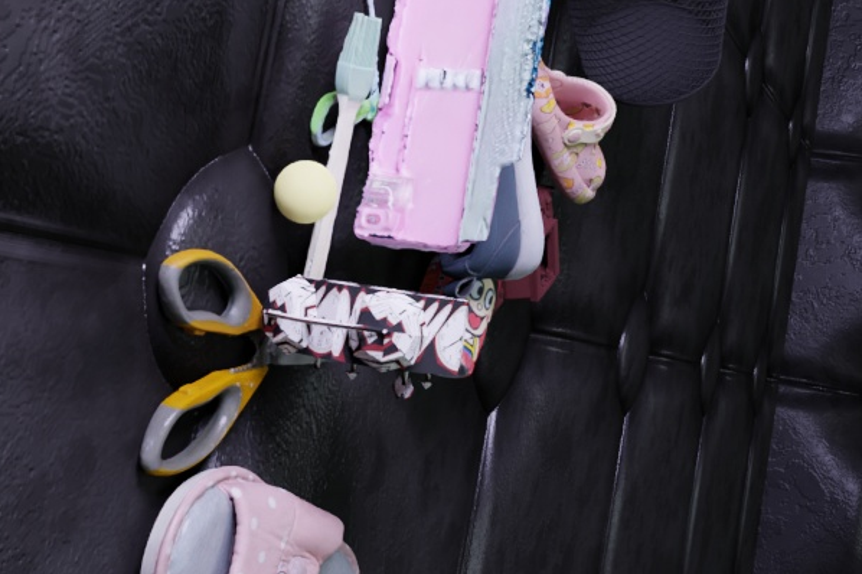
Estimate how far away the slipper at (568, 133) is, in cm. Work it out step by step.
Opposite edges: (587, 79), (567, 197)
Real size across the line of sight ≈ 11.1 cm
Apparent size = √((587 - 567)² + (197 - 79)²) = 120 px
Focal length ≈ 1320 px
Depth = focal length × real size / apparent size = 1320 × 11.1 / 120 = 122.1 cm
